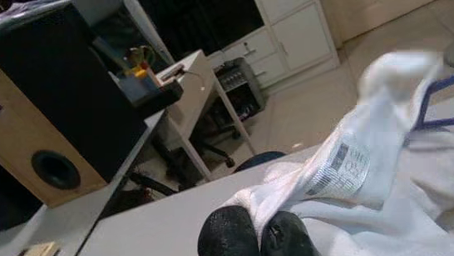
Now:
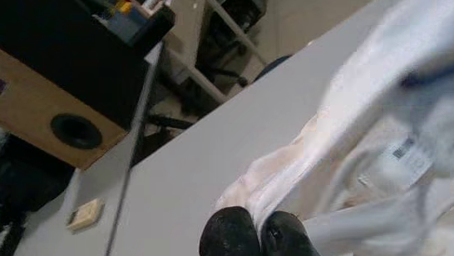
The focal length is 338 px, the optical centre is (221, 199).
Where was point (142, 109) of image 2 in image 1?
[128, 165]
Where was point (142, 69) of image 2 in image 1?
[139, 129]
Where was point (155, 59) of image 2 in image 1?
[153, 123]
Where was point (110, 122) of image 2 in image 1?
[92, 170]
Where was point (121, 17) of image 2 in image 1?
[134, 80]
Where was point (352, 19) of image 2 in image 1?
hidden
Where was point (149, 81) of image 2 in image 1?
[142, 141]
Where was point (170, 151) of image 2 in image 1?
[143, 213]
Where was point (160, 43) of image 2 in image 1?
[163, 111]
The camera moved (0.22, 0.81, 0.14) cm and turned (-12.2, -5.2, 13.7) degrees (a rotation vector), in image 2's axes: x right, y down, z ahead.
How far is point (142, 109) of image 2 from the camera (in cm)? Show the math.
In image 1: (128, 165)
Lens distortion: small
With the camera's turn undone = (128, 165) rotated by (12.2, 5.2, -13.7) degrees = (143, 112)
Parallax in y = 112 - 109 = 3 px, too small to triangulate
Estimated depth ≈ 77.7 cm
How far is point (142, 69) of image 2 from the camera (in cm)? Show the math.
In image 1: (139, 129)
Lens distortion: small
With the camera's turn undone = (139, 129) rotated by (12.2, 5.2, -13.7) degrees = (143, 72)
Parallax in y = 72 - 69 = 3 px, too small to triangulate
Estimated depth ≈ 85.1 cm
